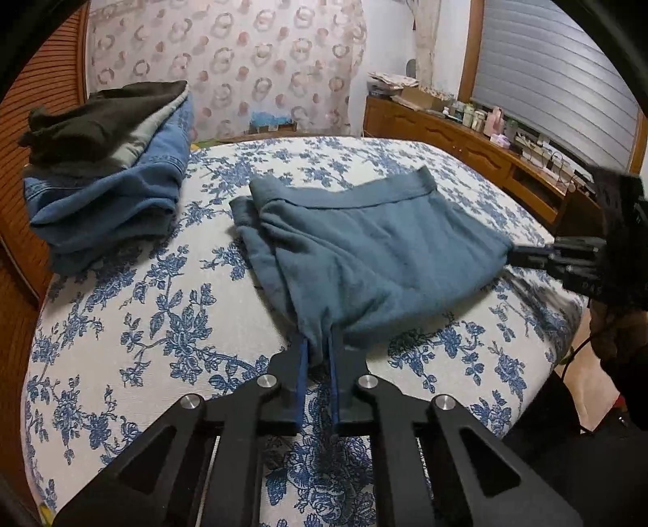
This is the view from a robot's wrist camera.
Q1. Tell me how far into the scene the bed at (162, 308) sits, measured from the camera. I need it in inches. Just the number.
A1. 5.8

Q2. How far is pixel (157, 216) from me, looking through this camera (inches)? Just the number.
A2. 6.9

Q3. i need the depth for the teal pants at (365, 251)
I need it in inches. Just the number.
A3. 7.0

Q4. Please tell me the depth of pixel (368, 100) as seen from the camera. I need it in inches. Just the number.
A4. 75.2

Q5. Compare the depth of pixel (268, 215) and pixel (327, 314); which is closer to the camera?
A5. pixel (327, 314)

